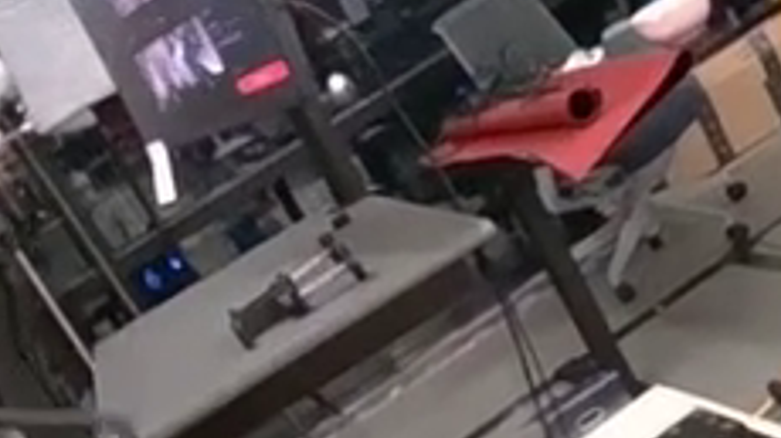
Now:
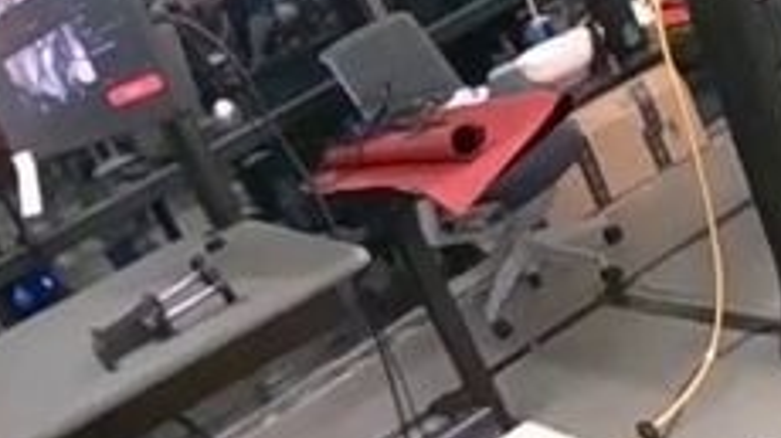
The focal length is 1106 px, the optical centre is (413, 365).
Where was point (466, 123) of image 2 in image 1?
[582, 87]
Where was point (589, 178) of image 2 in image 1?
[710, 134]
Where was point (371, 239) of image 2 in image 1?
[491, 208]
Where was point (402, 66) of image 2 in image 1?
[515, 32]
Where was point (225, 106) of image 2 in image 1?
[339, 81]
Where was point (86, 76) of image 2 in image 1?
[214, 66]
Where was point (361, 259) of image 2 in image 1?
[487, 231]
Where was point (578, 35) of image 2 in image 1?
out of view
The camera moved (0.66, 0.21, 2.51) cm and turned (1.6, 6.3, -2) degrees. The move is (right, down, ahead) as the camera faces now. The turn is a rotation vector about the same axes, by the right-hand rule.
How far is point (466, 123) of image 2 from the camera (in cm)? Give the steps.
Same point in image 1: (582, 87)
Lens distortion: small
Without the rotation = (582, 87) rotated by (-1.6, -6.3, 2) degrees = (467, 126)
Shift in y = 126 − 123 = 3 px, too small to triangulate
Depth by eye ≈ 239.7 cm
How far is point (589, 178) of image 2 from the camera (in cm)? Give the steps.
Same point in image 1: (710, 134)
Lens distortion: small
Without the rotation = (710, 134) rotated by (-1.6, -6.3, 2) degrees = (589, 179)
Shift in y = 179 − 178 = 1 px, too small to triangulate
Depth by eye ≈ 377.7 cm
